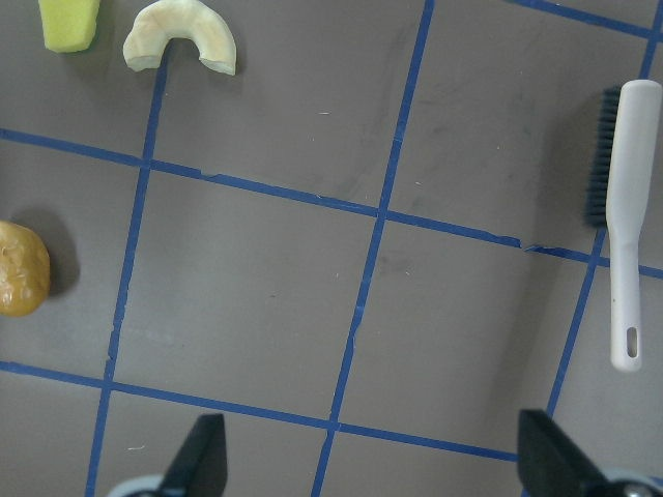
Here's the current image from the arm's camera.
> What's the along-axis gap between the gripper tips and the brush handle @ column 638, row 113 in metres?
0.307 metres more.
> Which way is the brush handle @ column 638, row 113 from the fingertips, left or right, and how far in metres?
0.270 metres right, roughly.
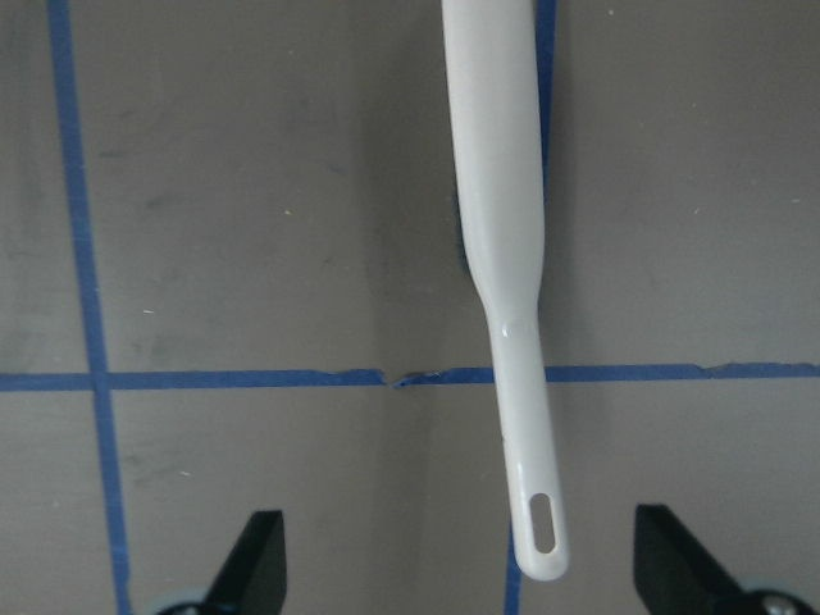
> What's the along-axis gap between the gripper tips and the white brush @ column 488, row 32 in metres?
0.109 metres more.
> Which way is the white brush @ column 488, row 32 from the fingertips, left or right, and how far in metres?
0.019 metres right, roughly.
